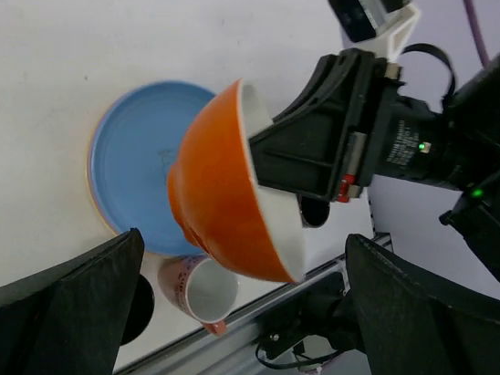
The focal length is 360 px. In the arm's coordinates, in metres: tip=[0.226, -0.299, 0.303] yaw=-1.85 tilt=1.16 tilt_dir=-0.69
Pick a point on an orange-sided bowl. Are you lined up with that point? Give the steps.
Orange-sided bowl: pixel (244, 222)
Spot straight below the gripper: (59, 237)
Gap right in the image ≈ 0.006 m
Gap up in the image ≈ 0.007 m
Image right, in the arm's axes = (cos(yaw), sin(yaw)) = (cos(-1.85), sin(-1.85)) = (-0.276, -0.961)
Image up, in the arm's axes = (-sin(yaw), cos(yaw)) = (0.961, -0.276)
Move = gap right · image right + gap up · image up = 0.006 · (-0.276, -0.961) + 0.007 · (0.961, -0.276) = (0.005, -0.008) m
Goal = tip + move = (0.226, -0.299) + (0.005, -0.008) = (0.231, -0.307) m
Distance to move = √(0.005² + (-0.008)²) = 0.009 m
Lined up (within 0.02 m)? 0.009 < 0.02, so yes
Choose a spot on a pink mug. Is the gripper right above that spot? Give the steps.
Pink mug: pixel (183, 281)
Spot straight below the gripper: (59, 237)
Gap right in the image ≈ 0.098 m
Gap up in the image ≈ -0.044 m
Image right, in the arm's axes = (cos(yaw), sin(yaw)) = (cos(-1.85), sin(-1.85)) = (-0.276, -0.961)
Image up, in the arm's axes = (-sin(yaw), cos(yaw)) = (0.961, -0.276)
Move = gap right · image right + gap up · image up = 0.098 · (-0.276, -0.961) + (-0.044) · (0.961, -0.276) = (-0.069, -0.082) m
Goal = tip + move = (0.226, -0.299) + (-0.069, -0.082) = (0.157, -0.381) m
Distance to move = √((-0.069)² + (-0.082)²) = 0.107 m
Lined up (within 0.02 m)? 0.107 ≥ 0.02, so no
